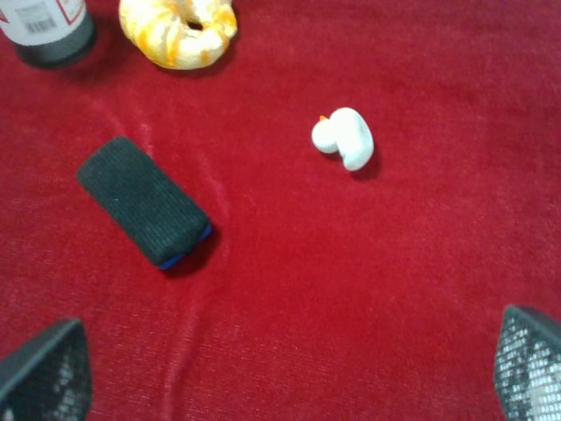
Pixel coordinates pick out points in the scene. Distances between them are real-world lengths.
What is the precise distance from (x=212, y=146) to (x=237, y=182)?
44 mm

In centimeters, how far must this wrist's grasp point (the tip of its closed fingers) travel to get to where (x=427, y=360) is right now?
29.2

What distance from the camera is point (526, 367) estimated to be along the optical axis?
0.353 ft

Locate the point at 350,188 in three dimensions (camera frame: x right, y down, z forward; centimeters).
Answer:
(6.1, -2.2, 44.7)

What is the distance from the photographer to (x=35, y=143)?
47.8 cm

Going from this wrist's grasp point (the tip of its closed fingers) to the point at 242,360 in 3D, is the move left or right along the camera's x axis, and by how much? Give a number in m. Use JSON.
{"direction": "left", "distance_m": 0.031}

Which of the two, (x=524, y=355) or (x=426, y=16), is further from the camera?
(x=426, y=16)

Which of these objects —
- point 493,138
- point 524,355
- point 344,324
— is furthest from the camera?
point 493,138

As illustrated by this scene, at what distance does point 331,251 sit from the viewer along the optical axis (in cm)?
42.2

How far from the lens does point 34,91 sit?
504mm

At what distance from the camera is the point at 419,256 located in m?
0.42

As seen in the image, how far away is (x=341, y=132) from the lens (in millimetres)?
433

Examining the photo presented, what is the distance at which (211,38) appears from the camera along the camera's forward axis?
1.646 ft

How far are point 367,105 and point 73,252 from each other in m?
0.28

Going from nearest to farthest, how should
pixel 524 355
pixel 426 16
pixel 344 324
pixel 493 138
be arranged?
pixel 524 355, pixel 344 324, pixel 493 138, pixel 426 16

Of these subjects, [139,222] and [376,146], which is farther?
[376,146]

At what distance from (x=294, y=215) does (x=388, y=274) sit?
0.295 ft

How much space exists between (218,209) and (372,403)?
192 mm

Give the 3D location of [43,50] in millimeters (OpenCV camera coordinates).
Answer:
(-218, -151, 495)

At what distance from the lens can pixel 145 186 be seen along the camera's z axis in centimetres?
42.1

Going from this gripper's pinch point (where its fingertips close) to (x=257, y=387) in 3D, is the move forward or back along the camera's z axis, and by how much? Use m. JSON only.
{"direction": "forward", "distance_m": 0.259}

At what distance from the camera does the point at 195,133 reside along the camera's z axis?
0.48 metres

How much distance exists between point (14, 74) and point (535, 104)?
487mm

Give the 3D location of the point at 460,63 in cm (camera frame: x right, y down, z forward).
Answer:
(17.1, -14.1, 50.2)

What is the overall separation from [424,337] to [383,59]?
26.6 centimetres

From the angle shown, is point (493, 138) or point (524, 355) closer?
point (524, 355)

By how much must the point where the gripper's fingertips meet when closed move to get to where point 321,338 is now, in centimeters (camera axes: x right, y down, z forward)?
(2.7, 6.2, 27.3)
